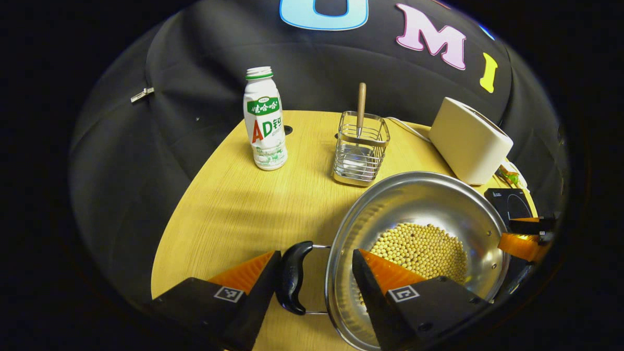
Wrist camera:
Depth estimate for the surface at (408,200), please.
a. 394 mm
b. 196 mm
b
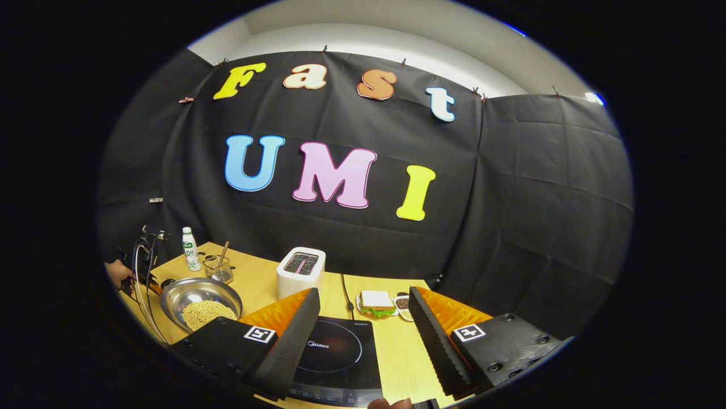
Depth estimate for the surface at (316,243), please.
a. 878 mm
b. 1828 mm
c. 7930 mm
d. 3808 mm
a
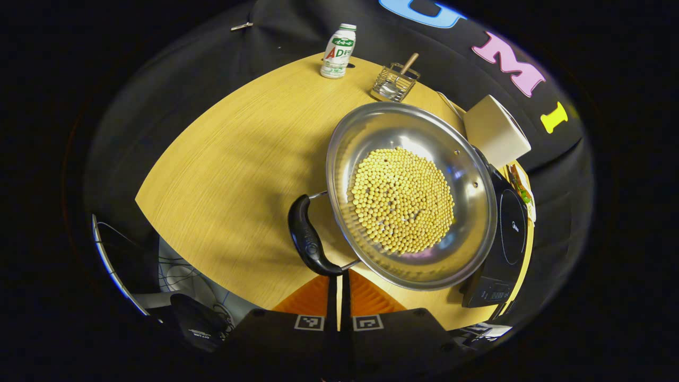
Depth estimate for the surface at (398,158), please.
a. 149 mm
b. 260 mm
b
